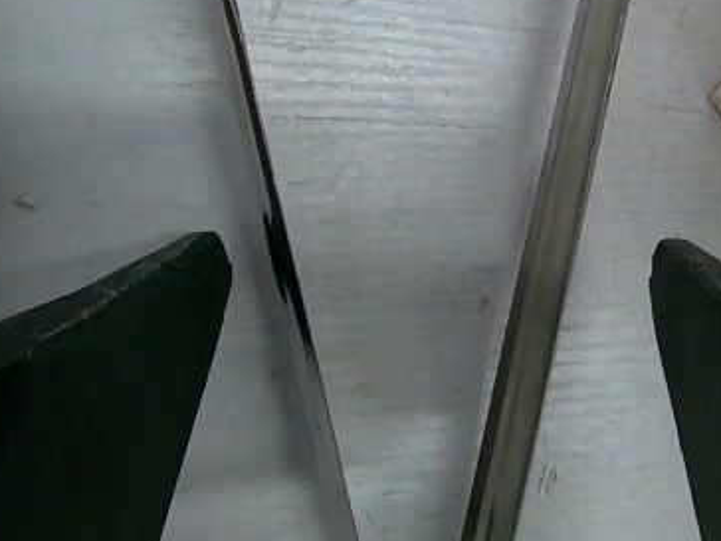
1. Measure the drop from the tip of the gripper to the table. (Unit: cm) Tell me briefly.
To bring its tips level with the table, the hand must descend 1.7 centimeters.
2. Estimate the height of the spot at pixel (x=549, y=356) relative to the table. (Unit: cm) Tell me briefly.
The spot at pixel (x=549, y=356) is 0.0 centimeters above the table.
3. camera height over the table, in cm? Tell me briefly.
The camera is 16.0 centimeters above the table.
